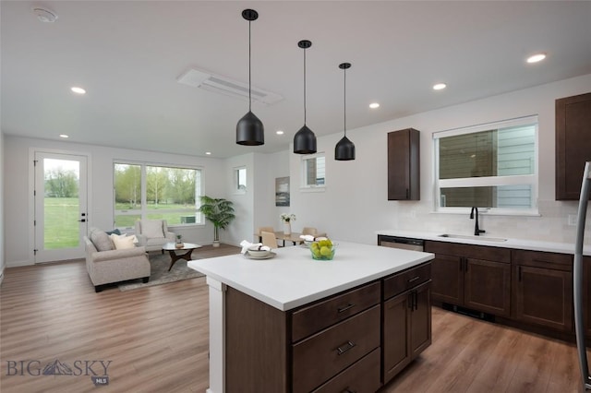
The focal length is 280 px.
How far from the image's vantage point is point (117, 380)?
84.4 inches

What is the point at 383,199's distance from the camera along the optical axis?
4.64m

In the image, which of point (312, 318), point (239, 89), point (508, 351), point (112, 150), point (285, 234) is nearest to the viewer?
point (312, 318)

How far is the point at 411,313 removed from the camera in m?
2.17

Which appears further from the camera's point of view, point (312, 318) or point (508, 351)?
point (508, 351)

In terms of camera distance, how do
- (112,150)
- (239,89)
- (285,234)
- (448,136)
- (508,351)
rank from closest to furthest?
1. (508,351)
2. (239,89)
3. (448,136)
4. (285,234)
5. (112,150)

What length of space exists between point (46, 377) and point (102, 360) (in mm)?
367

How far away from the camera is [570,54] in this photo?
2549mm

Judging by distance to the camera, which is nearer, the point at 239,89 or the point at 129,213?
the point at 239,89

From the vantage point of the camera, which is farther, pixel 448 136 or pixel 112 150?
pixel 112 150

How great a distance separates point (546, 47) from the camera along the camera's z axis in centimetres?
242

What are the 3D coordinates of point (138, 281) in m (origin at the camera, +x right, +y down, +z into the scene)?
(-2.70, 1.46, 4.74)

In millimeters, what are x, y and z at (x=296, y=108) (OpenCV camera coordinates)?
(20, -1276, 4004)

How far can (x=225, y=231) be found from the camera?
8.80m

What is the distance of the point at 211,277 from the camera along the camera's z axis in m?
1.81

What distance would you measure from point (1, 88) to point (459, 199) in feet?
19.6

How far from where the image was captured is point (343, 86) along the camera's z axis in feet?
10.6

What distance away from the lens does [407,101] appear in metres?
3.76

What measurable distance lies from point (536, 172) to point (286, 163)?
5235 millimetres

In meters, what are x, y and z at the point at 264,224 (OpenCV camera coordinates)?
(-0.87, 0.80, 7.82)

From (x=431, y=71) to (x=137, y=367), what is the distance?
391cm

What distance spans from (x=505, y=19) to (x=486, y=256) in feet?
7.57

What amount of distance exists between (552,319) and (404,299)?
1.86 metres
